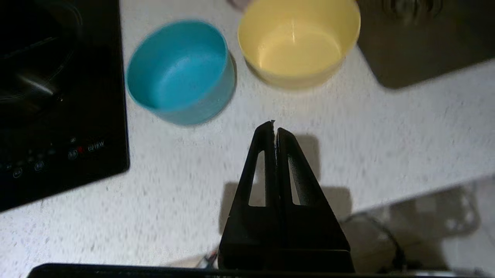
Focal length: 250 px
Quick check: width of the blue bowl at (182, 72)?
Best guess: 0.124 m.
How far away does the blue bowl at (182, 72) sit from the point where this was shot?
Roughly 0.307 m from the viewpoint.
